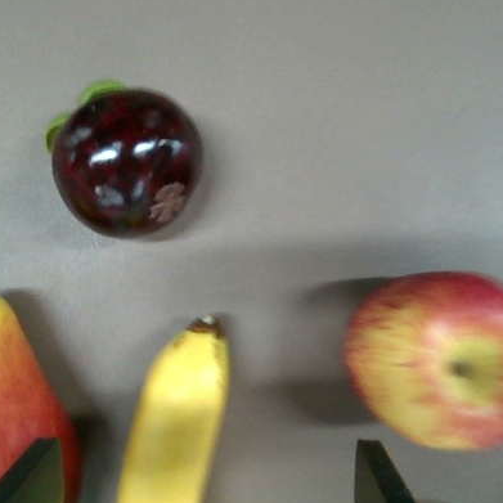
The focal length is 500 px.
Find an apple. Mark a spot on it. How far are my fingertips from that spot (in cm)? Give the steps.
Where the fingertips would meet: pixel (208, 466), depth ~ 16.4 cm
Apple: pixel (450, 359), depth ~ 18.0 cm
Forward = object depth - fingertip depth = 18.0 - 16.4 = 1.6 cm
Right of the fingertips ~ 8.7 cm
Down from the fingertips ~ -3.3 cm
Total distance = sqrt(forward**2 + right**2 + down**2) = sqrt(1.6**2 + 8.7**2 + (-3.3)**2) = 9.4 cm
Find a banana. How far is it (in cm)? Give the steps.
Pixel: (176, 423)
Edges: (127, 443), (212, 456)
Size in the image = sqrt((212 - 127)**2 + (456 - 443)**2) = 86 px
Actual size ~ 3.7 cm
Distance = focal length * actual size / size in the image = 500 * 3.7 / 86 = 21.5 cm
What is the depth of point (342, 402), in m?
0.243
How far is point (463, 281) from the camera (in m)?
0.187
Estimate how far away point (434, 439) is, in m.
0.184
